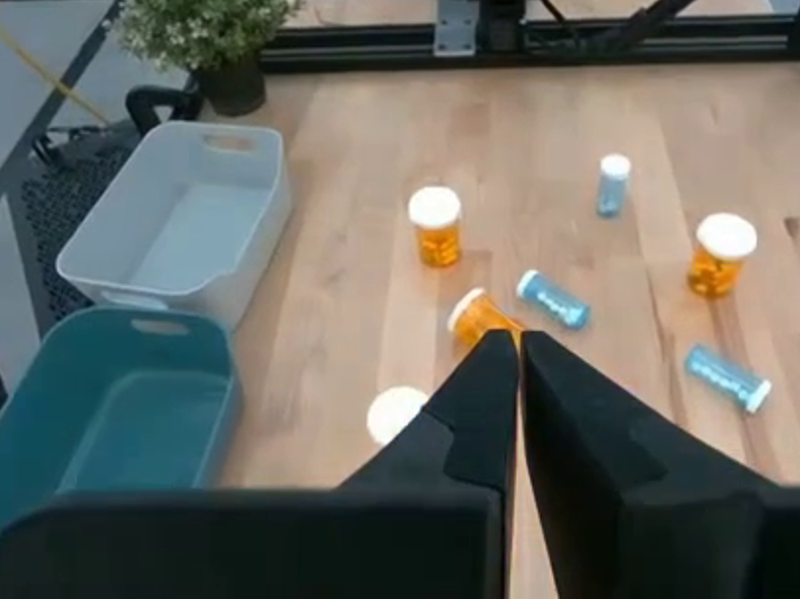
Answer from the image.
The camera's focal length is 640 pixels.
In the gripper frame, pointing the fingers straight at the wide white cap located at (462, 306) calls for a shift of 0.010 metres to the left and 0.165 metres down.
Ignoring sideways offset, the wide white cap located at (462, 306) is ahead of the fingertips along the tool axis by 0.378 metres.
